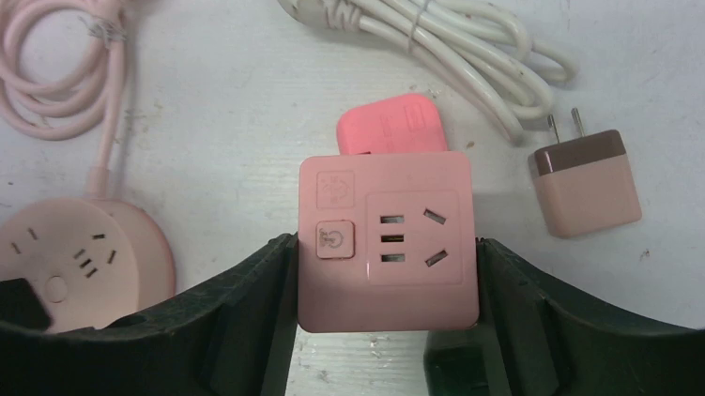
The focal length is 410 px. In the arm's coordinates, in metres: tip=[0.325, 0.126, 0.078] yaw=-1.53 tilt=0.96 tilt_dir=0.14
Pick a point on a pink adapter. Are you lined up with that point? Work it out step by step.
Pink adapter: at (388, 279)
Going straight down, the gripper lands at: (386, 243)
Error right in the image ≈ 0.004 m
Error up in the image ≈ -0.011 m
Image right, in the arm's axes = (cos(yaw), sin(yaw)) = (cos(-1.53), sin(-1.53)) = (0.041, -0.999)
Image up, in the arm's axes = (-sin(yaw), cos(yaw)) = (0.999, 0.041)
Move = error right · image right + error up · image up = 0.004 · (0.041, -0.999) + (-0.011) · (0.999, 0.041) = (-0.011, -0.004) m
Goal = tip + move = (0.325, 0.126) + (-0.011, -0.004) = (0.314, 0.122) m
Length of the move = √((-0.011)² + (-0.004)²) = 0.012 m
Lined up (within 0.02 m)? 0.012 < 0.02, so yes
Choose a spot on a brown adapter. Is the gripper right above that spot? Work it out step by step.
Brown adapter: at (587, 196)
Going straight down, the gripper lands at: (386, 243)
Error right in the image ≈ 0.087 m
Error up in the image ≈ 0.020 m
Image right, in the arm's axes = (cos(yaw), sin(yaw)) = (cos(-1.53), sin(-1.53)) = (0.041, -0.999)
Image up, in the arm's axes = (-sin(yaw), cos(yaw)) = (0.999, 0.041)
Move = error right · image right + error up · image up = 0.087 · (0.041, -0.999) + 0.020 · (0.999, 0.041) = (0.024, -0.086) m
Goal = tip + move = (0.325, 0.126) + (0.024, -0.086) = (0.349, 0.040) m
Length of the move = √(0.024² + (-0.086)²) = 0.089 m
Lined up (within 0.02 m)? 0.089 ≥ 0.02, so no
